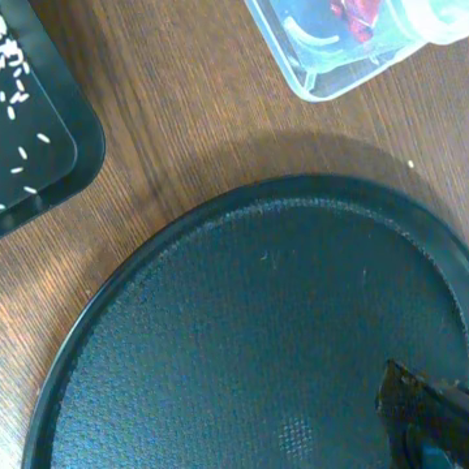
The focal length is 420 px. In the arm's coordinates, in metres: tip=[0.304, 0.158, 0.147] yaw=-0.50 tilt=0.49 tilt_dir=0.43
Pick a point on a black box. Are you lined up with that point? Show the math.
Black box: pixel (41, 149)
Going straight down, the gripper lands at: (93, 275)
Gap right in the picture ≈ -0.028 m
Gap up in the picture ≈ 0.070 m
Picture right, in the arm's axes = (cos(yaw), sin(yaw)) = (cos(-0.50), sin(-0.50)) = (0.878, -0.479)
Picture up, in the arm's axes = (-sin(yaw), cos(yaw)) = (0.479, 0.878)
Move = gap right · picture right + gap up · picture up = -0.028 · (0.878, -0.479) + 0.070 · (0.479, 0.878) = (0.009, 0.075) m
Target = tip + move = (0.304, 0.158) + (0.009, 0.075) = (0.313, 0.233) m
Length of the move = √(0.009² + 0.075²) = 0.076 m
Lined up (within 0.02 m)? 0.076 ≥ 0.02, so no
